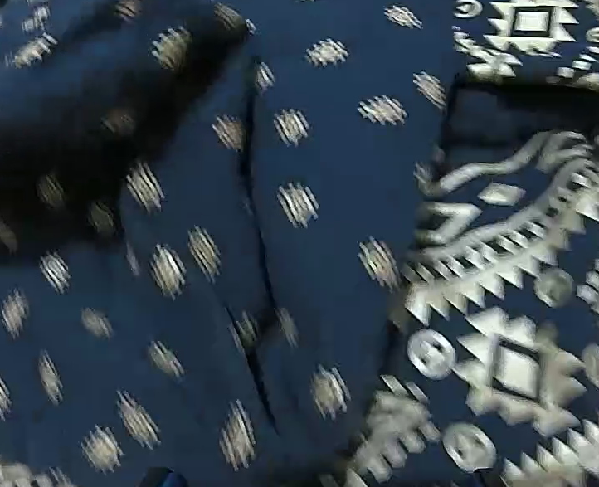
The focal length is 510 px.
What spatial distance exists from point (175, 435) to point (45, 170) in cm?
8.8

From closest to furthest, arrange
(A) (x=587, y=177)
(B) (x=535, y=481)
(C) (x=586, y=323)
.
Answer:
(B) (x=535, y=481), (C) (x=586, y=323), (A) (x=587, y=177)

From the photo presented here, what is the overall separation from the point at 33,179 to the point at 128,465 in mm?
90

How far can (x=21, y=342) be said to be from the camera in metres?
0.128

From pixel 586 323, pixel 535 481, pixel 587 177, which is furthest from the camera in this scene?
pixel 587 177

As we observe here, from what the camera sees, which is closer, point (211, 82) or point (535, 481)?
point (535, 481)

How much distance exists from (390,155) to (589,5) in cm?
12.6

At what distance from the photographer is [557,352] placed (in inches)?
4.78

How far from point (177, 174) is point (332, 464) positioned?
90 mm

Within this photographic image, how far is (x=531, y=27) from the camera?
0.556 ft

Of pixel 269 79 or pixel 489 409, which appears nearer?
pixel 489 409

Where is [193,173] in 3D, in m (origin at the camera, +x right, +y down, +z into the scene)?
(-0.030, -0.021, 0.144)

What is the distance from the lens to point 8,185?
140 millimetres

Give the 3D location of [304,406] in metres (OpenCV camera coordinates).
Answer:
(0.001, 0.038, 0.114)

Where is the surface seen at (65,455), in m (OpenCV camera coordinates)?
(-0.060, 0.050, 0.110)

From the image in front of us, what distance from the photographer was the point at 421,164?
142mm

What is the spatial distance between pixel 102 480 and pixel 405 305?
90mm

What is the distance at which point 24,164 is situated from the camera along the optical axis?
0.138m

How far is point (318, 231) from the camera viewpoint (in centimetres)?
13.2

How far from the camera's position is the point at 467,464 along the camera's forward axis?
0.351ft

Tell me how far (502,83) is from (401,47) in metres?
0.037

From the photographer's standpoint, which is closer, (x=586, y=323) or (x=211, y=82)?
(x=586, y=323)

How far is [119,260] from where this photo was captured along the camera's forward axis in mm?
143
